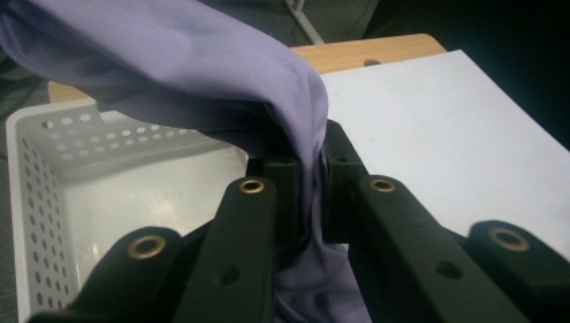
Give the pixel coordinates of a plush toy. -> I don't see a plush toy.
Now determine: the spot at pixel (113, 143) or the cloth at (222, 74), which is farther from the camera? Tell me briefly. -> The spot at pixel (113, 143).
